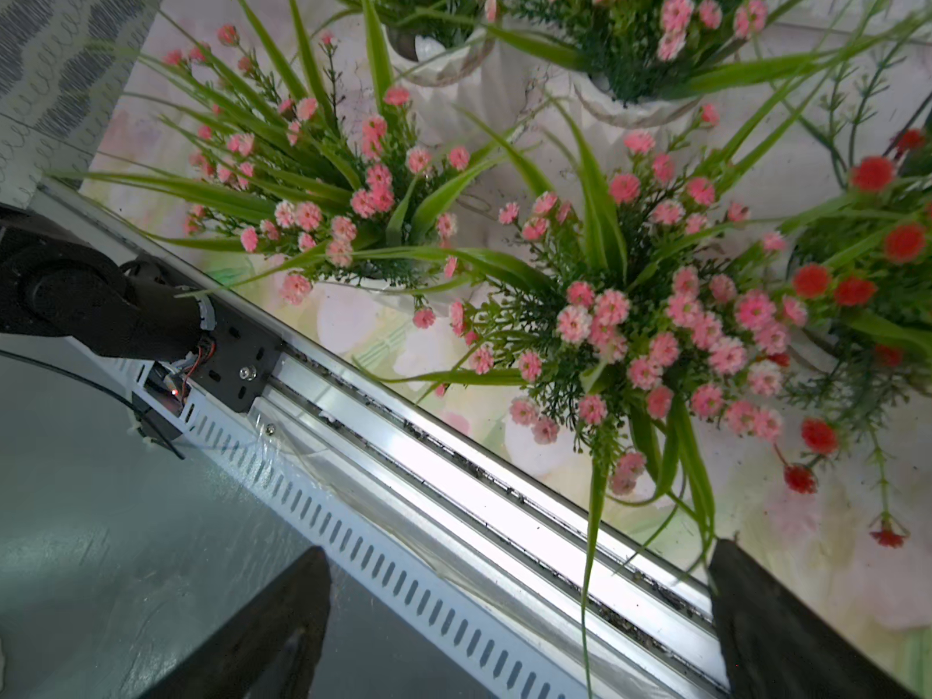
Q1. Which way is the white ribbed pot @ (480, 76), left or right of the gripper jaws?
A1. left

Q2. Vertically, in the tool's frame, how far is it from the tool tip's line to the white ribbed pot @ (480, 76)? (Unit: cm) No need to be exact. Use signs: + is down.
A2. -12

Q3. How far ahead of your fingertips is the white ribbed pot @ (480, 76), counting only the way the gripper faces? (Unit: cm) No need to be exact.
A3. 24

